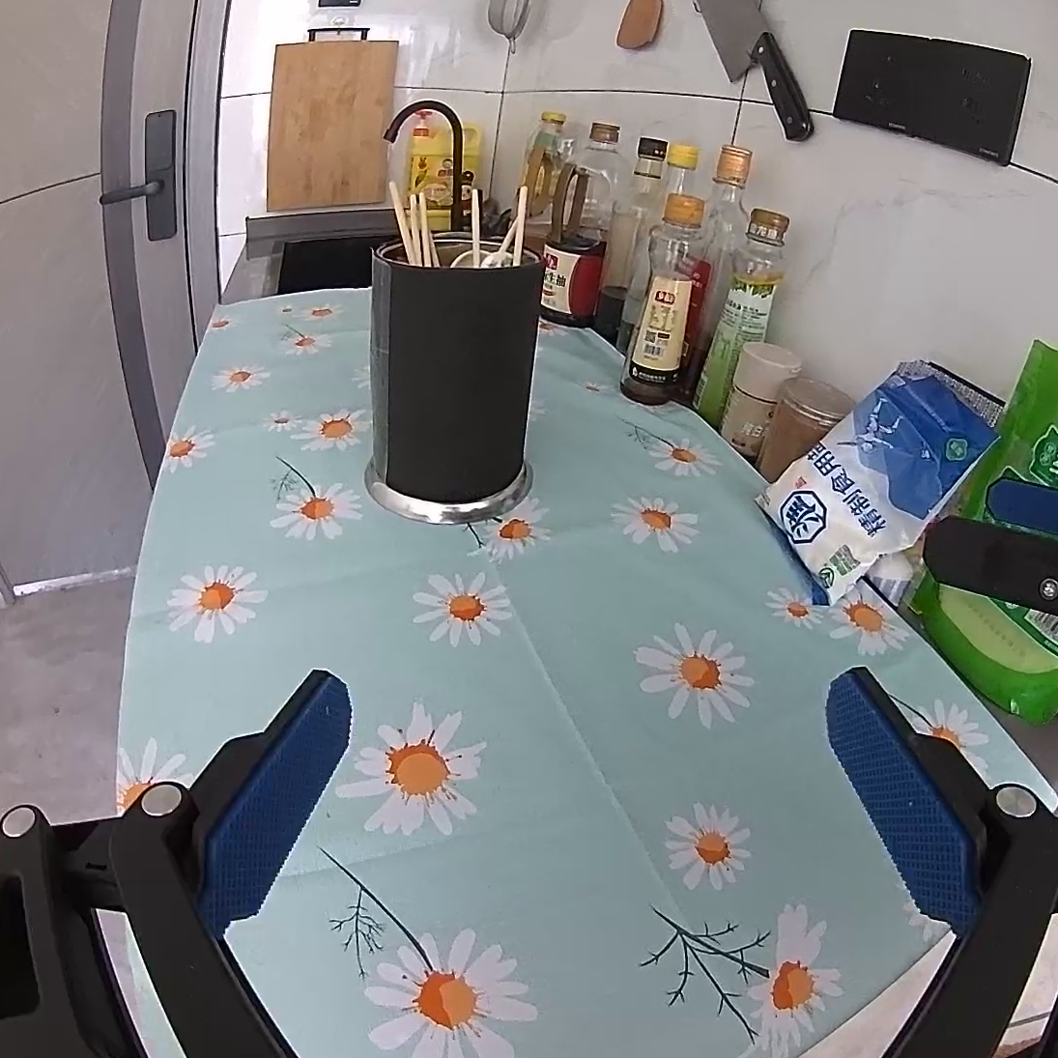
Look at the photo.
The black utensil holder is roughly 99 millimetres across.
